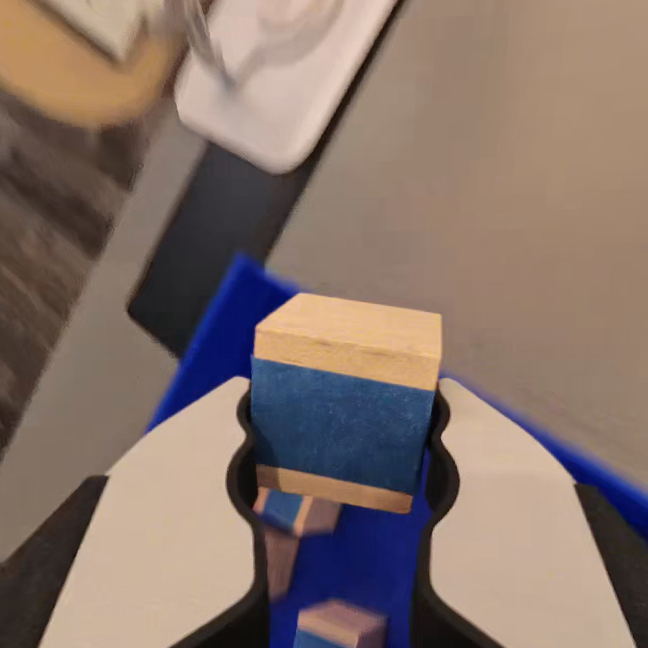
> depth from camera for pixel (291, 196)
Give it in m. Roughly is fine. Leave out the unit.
0.41
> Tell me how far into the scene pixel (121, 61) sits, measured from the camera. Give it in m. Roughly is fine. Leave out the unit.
0.30
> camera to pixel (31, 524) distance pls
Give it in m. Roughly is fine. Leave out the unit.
0.47
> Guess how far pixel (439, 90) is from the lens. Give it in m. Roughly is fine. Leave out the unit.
0.36
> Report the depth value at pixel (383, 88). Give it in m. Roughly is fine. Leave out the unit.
0.39
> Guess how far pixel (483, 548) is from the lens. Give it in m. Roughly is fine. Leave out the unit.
0.07
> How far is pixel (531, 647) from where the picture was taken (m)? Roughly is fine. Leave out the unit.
0.06
